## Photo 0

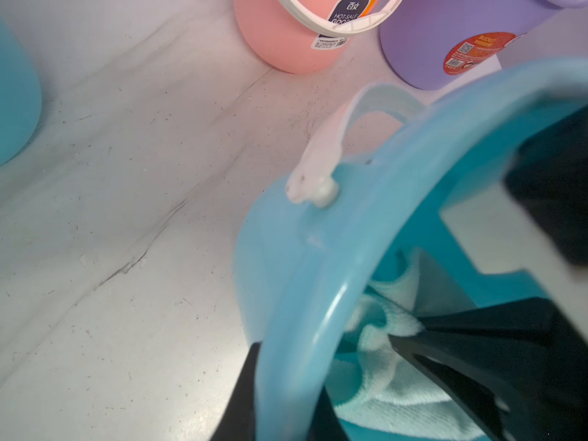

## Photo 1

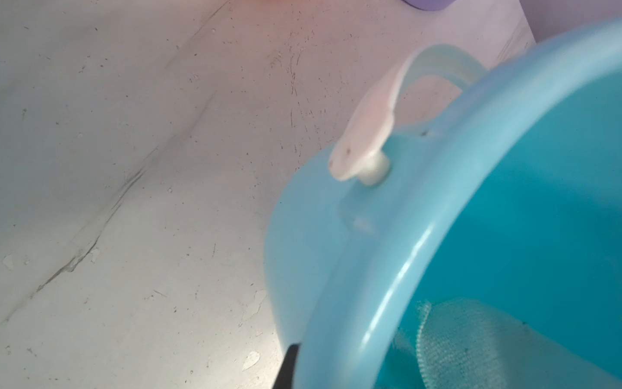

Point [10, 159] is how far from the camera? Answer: Roughly 25 cm from the viewpoint.
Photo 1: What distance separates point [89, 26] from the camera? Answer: It's about 28 cm away.
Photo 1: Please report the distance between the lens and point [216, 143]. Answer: Roughly 31 cm from the viewpoint.
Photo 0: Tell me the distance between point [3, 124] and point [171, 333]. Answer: Estimated: 24 cm.
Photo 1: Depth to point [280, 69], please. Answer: Maybe 34 cm.
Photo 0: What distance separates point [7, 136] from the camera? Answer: The camera is 22 cm from point [7, 136].
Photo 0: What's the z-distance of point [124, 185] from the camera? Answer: That's 27 cm.
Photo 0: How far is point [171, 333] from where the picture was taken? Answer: It's 26 cm away.
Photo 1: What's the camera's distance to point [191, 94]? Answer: Close to 30 cm.
